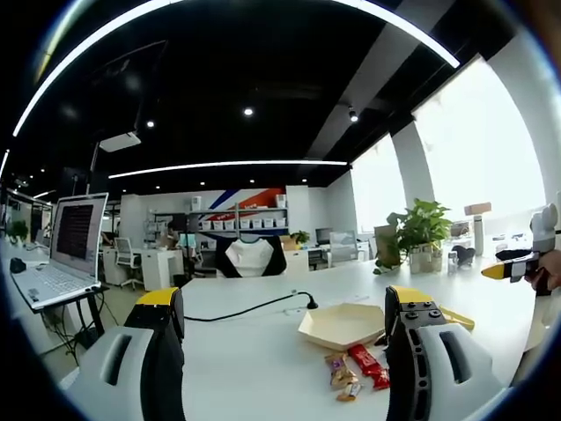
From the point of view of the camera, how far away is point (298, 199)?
5.447 metres

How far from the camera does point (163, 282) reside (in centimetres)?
259.6

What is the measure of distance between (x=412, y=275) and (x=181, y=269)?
13.429 ft

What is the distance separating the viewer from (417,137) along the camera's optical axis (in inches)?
81.32

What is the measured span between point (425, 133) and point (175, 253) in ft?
16.387

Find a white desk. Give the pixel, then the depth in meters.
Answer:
(254, 360), 0.262 meters

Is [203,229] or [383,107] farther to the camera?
[203,229]

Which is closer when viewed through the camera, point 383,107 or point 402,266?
point 402,266

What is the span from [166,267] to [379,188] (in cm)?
435.6

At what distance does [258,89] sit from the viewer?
217.9 centimetres

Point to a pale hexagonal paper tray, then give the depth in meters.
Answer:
[342,325], 0.374 meters

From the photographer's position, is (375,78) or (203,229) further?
(203,229)

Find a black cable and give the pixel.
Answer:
(249, 307)

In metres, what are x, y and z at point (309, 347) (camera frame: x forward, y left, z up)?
(0.302, -0.058, -0.282)

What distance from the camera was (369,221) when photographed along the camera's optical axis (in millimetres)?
3661

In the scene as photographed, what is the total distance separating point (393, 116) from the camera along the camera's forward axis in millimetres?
2475

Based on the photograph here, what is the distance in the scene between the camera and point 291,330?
0.388 meters

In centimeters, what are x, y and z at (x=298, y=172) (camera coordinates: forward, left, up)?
(523.0, -50.4, 110.0)

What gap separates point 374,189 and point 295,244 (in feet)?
6.568

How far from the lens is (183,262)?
365.9cm
